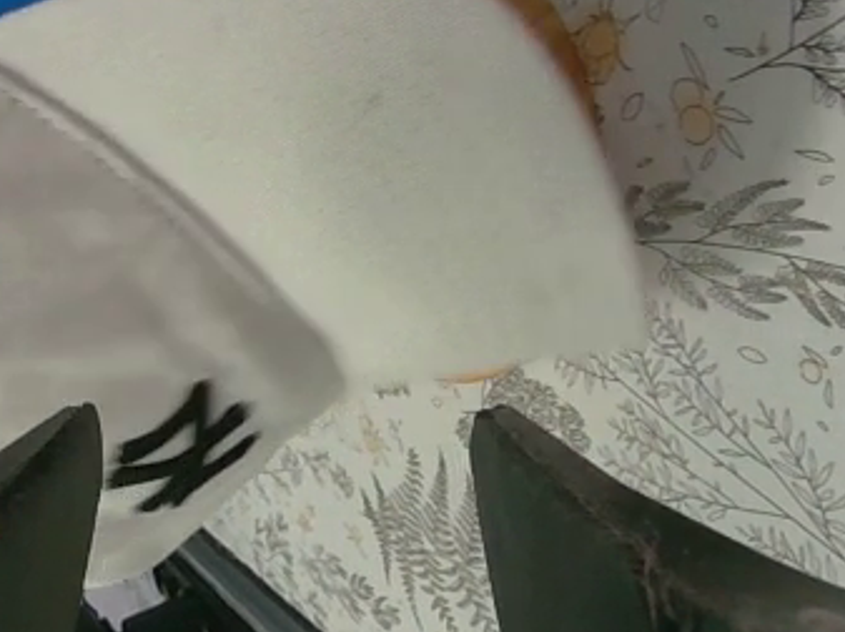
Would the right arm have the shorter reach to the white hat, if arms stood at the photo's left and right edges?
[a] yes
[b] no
b
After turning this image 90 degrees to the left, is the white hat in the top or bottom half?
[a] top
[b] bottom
b
